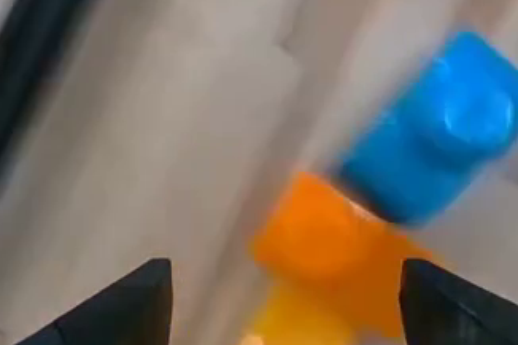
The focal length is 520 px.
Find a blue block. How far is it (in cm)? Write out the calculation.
Location: (448, 127)
Endpoints: (373, 208), (508, 62)
Size in the image = √((508 − 373)² + (208 − 62)²) = 199 px
Real size ≈ 5.8 cm
Depth = focal length × real size / size in the image = 520 × 5.8 / 199 = 15.2 cm
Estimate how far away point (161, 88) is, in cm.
19.7
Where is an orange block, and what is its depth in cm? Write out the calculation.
Location: (328, 247)
Endpoints: (319, 299), (373, 217)
Size in the image = √((373 − 319)² + (299 − 217)²) = 98 px
Real size ≈ 3.0 cm
Depth = focal length × real size / size in the image = 520 × 3.0 / 98 = 15.9 cm
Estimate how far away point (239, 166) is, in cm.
19.5
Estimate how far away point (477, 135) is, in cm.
14.0
